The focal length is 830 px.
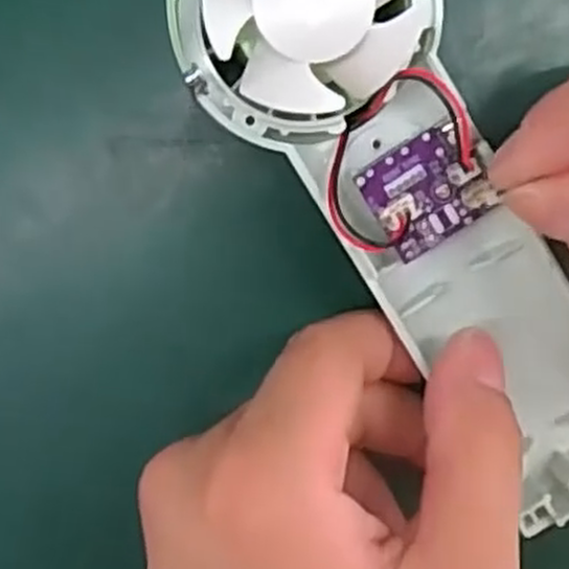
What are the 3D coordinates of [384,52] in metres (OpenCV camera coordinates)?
(0.022, -0.051, 0.181)

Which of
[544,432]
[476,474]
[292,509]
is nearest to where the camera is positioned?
[292,509]

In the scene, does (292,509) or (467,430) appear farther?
(467,430)

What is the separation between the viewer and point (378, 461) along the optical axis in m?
0.229

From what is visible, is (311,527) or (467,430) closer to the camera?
(311,527)

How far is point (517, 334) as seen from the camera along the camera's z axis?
0.747 feet

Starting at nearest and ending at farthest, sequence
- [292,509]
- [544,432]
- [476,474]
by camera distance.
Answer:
[292,509]
[476,474]
[544,432]

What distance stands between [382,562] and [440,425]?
0.033 metres

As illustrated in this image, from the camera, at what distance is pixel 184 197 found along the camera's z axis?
228 mm

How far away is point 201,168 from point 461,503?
0.357ft

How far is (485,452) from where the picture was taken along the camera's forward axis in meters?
0.188

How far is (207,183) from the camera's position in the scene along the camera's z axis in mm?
228

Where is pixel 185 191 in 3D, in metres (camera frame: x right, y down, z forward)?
(-0.028, -0.026, 0.227)

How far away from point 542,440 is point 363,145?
0.304 feet

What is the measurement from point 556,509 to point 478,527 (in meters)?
0.046

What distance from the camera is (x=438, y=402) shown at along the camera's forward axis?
0.194 metres

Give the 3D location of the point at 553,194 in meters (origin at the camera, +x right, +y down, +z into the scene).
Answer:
(0.057, -0.020, 0.182)

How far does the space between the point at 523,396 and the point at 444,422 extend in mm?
46

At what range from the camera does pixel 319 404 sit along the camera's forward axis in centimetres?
17.9

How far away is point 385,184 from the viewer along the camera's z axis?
0.201 metres

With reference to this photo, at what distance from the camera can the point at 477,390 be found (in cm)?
19.4

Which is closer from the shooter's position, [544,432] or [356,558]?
[356,558]
